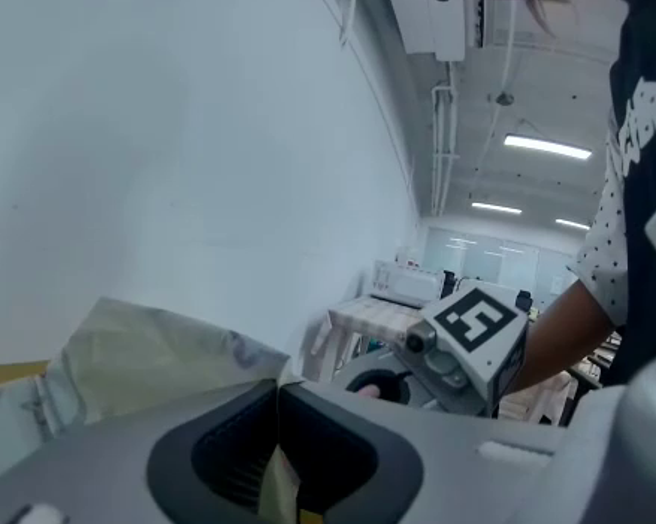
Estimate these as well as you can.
Q1. What's the distance from my viewpoint to the surface at (381, 193)? Give it in inches.
A1. 70.2 inches

Q2. How much is the distance from the surface at (438, 335) to the surface at (413, 97)? Give it in inches.
A2. 122.1 inches

Q3. distance camera the surface at (413, 97)
Give it in inches.
A3. 93.0 inches

Q4. Find which of the surface at (289, 88) and the surface at (420, 108) lies farther from the camera.
A4. the surface at (420, 108)

Q5. How far is the surface at (295, 224) from me, looking through this camera? Give it in inches.
A5. 30.2 inches

Q6. From the camera's point of view, is the surface at (133, 199) or the surface at (438, 335) farther away?
A6. the surface at (133, 199)

Q7. What distance is there between the surface at (381, 193) and the surface at (133, 199)? Give it in inches.
A7. 68.0 inches

